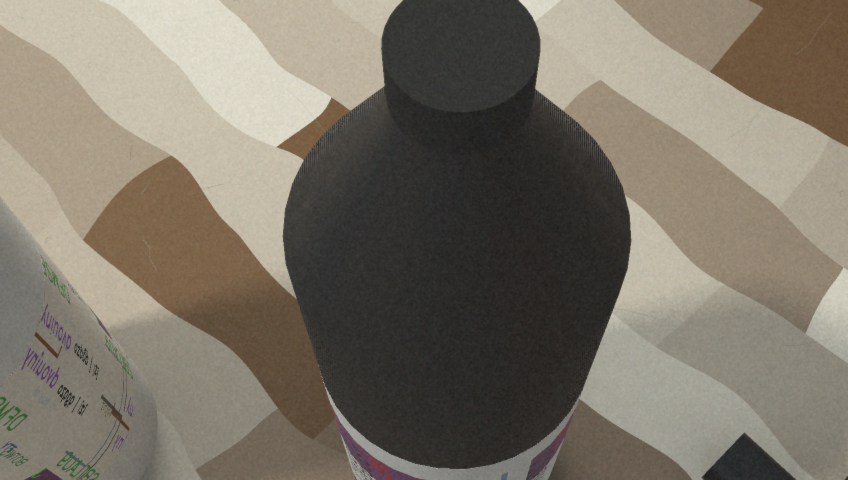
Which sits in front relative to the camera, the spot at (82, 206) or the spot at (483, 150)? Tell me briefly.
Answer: The spot at (483, 150) is nearer.
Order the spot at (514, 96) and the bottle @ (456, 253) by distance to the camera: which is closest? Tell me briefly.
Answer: It looks like the spot at (514, 96) is nearer.
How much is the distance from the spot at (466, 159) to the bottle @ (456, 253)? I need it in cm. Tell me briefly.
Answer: approx 2.6 centimetres
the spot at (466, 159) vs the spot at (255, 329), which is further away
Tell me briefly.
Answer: The more distant is the spot at (255, 329).
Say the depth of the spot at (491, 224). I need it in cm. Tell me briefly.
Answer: The depth is 23.1 centimetres.
